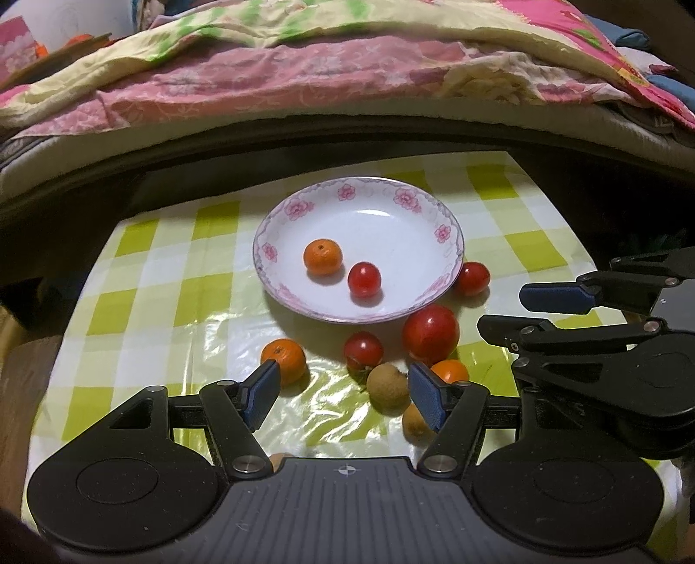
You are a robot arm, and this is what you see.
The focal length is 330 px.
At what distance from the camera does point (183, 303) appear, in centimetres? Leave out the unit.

27

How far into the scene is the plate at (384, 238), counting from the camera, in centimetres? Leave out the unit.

30

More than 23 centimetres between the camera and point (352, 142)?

yes

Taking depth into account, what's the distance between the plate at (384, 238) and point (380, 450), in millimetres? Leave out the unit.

191

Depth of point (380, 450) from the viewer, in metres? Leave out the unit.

0.20

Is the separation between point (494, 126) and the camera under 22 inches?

yes

